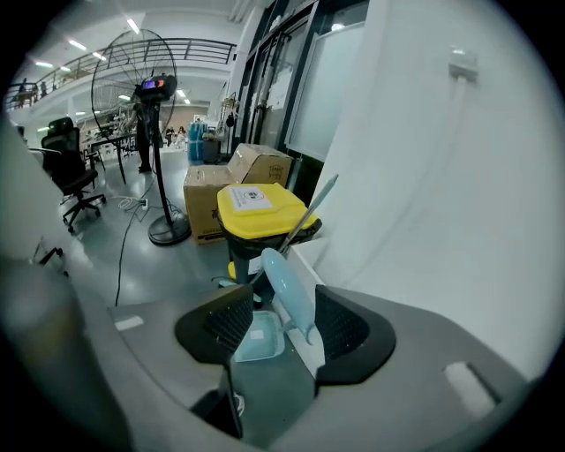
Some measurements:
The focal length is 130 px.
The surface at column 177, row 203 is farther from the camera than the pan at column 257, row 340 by 84 centimetres.
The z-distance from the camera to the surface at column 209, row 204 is 82 centimetres.
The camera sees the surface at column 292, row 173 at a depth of 150 centimetres.
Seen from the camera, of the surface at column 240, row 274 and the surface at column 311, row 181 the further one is the surface at column 311, row 181.
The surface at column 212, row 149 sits 263 centimetres from the camera.
